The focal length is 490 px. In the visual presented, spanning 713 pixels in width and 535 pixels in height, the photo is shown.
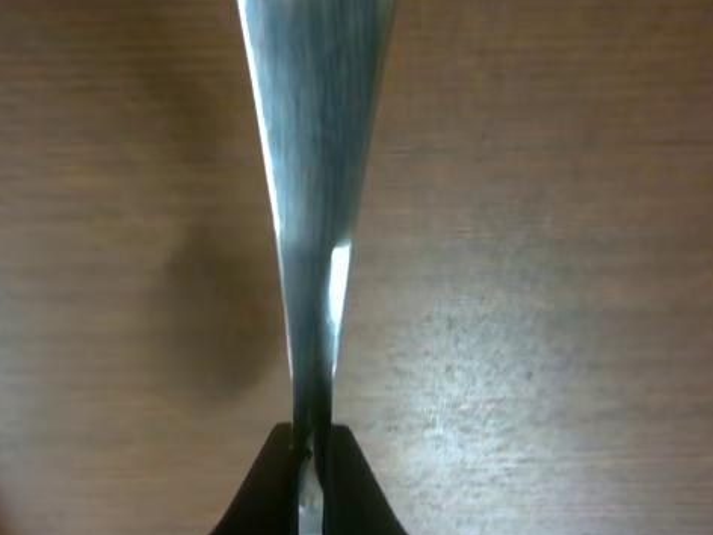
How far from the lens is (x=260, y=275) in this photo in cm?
14.8

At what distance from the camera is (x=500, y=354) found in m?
0.17

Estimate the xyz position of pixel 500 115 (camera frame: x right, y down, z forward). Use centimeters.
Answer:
(3.8, -4.1, 13.6)

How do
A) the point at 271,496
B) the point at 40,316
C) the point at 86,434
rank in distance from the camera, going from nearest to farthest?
1. the point at 271,496
2. the point at 40,316
3. the point at 86,434

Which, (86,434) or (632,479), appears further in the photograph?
(632,479)

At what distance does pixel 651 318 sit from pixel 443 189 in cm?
8.6

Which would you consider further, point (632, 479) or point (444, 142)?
point (632, 479)

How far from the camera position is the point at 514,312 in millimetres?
163

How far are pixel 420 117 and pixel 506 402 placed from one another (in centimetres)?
10.5

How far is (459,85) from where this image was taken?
0.431 feet

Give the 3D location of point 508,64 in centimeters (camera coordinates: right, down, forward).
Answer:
(3.9, -5.3, 13.1)

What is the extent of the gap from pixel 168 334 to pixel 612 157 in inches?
5.61

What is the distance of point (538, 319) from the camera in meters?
0.17

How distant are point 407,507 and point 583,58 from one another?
0.545ft

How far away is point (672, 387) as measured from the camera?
0.18 m

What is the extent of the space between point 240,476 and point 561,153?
0.15 meters

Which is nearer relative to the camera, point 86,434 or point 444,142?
point 444,142

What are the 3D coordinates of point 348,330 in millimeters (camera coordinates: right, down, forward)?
(-3, 20, 159)

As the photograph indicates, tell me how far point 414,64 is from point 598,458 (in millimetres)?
161

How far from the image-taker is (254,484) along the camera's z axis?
0.07 m

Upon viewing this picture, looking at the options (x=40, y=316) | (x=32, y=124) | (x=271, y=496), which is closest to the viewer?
(x=271, y=496)

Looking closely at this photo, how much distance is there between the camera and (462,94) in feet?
0.43

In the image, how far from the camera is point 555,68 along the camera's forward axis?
0.13 meters
